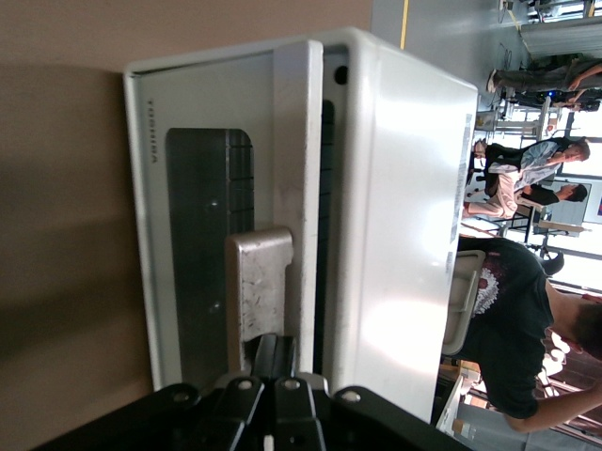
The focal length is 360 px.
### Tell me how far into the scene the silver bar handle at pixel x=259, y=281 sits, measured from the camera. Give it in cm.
approx. 14.5 cm

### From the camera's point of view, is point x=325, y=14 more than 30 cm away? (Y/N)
Y

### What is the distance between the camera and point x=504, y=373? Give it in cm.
approx. 106.7 cm

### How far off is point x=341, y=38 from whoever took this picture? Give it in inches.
approx. 5.6 in

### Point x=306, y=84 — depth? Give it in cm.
approx. 14.0 cm

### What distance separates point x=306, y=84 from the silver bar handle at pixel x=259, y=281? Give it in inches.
approx. 3.1 in

